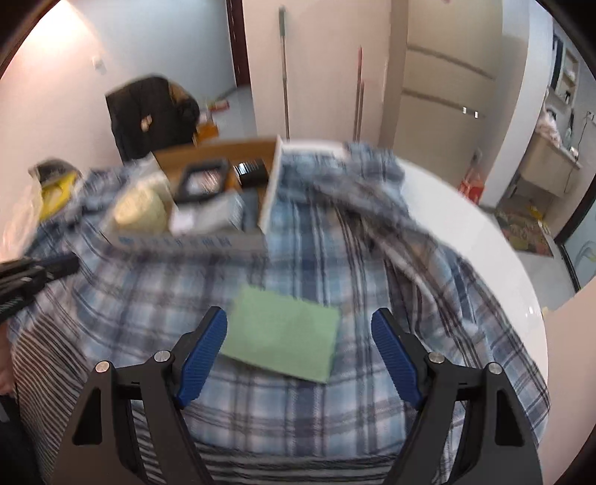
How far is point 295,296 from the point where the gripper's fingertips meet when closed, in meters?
0.09

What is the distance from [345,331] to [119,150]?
5.836 feet

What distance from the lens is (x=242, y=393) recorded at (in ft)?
0.52

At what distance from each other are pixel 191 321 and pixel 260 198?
176 mm

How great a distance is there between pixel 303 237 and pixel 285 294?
2.88 inches

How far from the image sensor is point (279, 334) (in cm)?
18.6

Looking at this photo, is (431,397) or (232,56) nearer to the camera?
(431,397)

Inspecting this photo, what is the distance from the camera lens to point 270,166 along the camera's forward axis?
332mm

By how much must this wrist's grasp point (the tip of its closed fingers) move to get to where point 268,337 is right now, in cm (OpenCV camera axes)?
(-2.6, 3.8, 5.5)

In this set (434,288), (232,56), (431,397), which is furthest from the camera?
(232,56)

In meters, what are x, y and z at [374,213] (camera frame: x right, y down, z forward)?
(0.078, -0.036, 0.218)

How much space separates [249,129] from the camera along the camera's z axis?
6.858ft

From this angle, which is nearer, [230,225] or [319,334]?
[319,334]

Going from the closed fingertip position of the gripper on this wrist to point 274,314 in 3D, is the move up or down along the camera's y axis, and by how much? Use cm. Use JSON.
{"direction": "down", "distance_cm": 2.1}

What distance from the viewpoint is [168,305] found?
20.9 cm

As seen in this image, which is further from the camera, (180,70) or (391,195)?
(180,70)

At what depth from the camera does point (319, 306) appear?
205mm

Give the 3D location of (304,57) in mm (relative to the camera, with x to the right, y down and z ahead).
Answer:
(48, -1247, 1102)

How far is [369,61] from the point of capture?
41.37 inches

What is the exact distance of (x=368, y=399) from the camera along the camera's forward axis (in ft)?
0.49

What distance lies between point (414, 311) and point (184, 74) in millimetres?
3300

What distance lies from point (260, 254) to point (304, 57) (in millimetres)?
1521

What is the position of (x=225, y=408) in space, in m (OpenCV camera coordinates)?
(-0.059, 0.132, 0.150)

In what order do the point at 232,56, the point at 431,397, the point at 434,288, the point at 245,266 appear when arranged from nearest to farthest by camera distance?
the point at 431,397
the point at 434,288
the point at 245,266
the point at 232,56

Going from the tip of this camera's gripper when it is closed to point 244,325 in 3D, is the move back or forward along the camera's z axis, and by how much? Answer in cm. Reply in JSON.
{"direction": "forward", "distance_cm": 6.0}

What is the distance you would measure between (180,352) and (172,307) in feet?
0.53

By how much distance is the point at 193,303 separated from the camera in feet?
0.69
